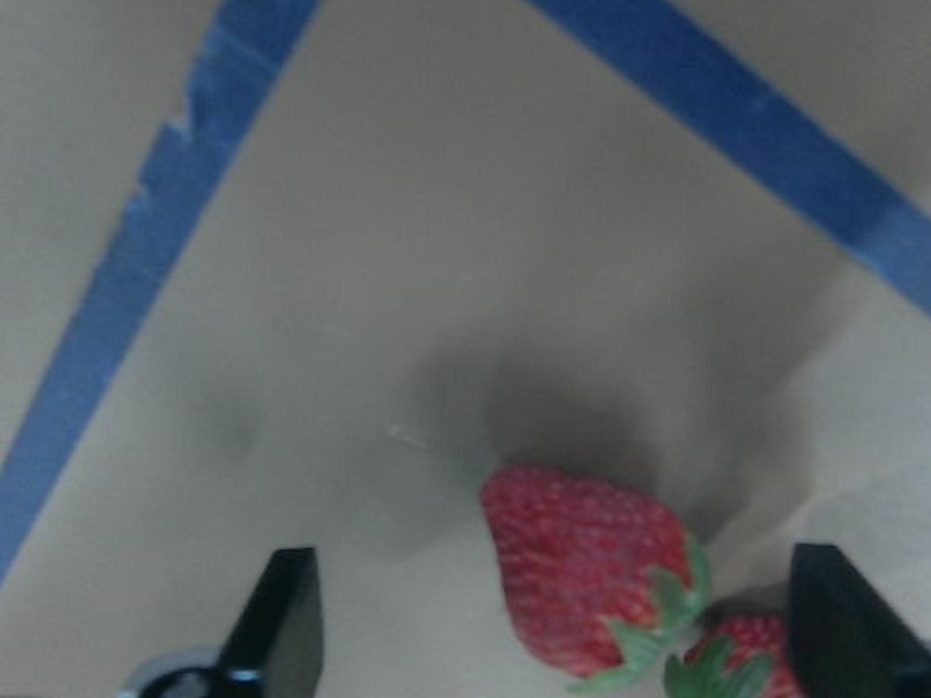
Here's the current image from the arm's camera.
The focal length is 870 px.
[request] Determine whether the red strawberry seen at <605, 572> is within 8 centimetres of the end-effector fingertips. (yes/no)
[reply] Yes.
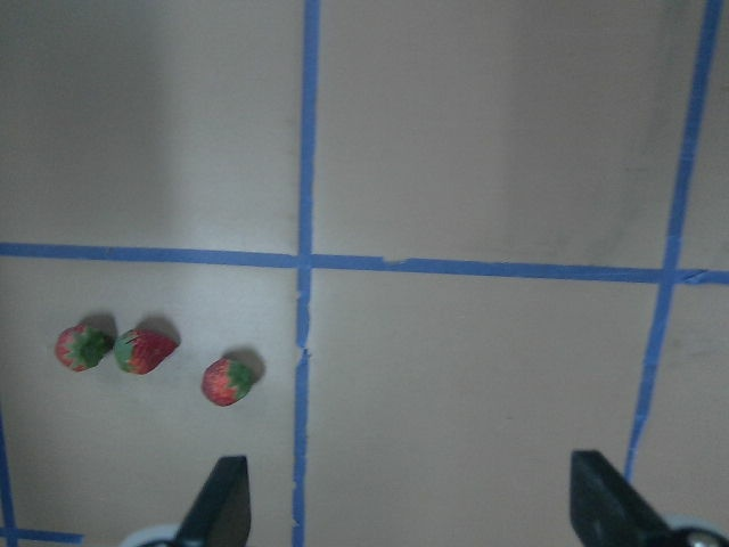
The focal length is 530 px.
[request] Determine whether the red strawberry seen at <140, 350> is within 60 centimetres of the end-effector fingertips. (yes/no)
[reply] Yes.
